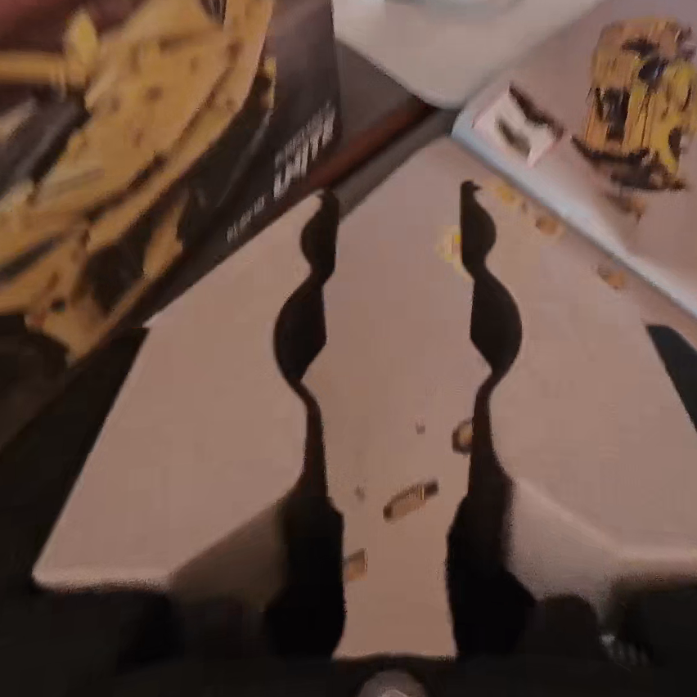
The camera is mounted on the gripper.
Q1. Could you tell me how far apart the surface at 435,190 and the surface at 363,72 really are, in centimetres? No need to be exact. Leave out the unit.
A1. 12

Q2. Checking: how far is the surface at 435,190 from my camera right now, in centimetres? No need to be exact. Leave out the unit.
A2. 35

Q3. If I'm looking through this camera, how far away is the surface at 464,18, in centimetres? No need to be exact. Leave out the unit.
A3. 42

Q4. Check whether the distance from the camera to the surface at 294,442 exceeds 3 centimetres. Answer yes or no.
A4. yes

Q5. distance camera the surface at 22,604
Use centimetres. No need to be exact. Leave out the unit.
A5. 7

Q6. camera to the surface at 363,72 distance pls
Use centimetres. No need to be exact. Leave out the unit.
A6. 41

